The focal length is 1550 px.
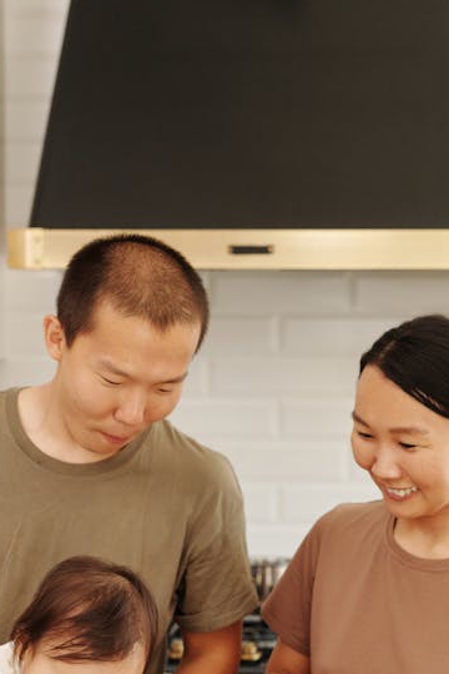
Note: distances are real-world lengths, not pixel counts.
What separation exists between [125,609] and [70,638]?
0.23ft

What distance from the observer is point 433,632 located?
2.10 m

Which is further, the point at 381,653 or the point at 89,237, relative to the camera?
the point at 89,237

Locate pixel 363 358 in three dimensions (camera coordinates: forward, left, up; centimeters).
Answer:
(220, -20, -3)

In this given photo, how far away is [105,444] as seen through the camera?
7.36 ft

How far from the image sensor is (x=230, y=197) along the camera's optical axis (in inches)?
126

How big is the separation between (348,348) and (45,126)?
853 millimetres

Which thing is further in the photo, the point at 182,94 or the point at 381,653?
the point at 182,94

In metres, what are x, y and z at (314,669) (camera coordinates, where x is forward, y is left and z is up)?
(2.20, -0.13, -0.48)

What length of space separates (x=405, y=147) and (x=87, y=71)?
2.23 feet

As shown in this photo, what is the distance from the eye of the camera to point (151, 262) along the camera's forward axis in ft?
7.19

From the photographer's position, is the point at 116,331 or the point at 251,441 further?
the point at 251,441

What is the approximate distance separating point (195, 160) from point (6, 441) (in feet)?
3.52

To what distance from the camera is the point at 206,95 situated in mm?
3242

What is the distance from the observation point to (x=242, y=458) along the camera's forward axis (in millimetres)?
3617

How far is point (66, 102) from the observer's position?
10.8 feet

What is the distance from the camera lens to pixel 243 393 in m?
3.62

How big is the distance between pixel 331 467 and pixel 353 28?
3.26 feet

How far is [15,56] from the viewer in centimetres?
364

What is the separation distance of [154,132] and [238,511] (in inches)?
43.0

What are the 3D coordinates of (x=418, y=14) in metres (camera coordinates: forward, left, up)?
(3.24, -0.39, 0.65)
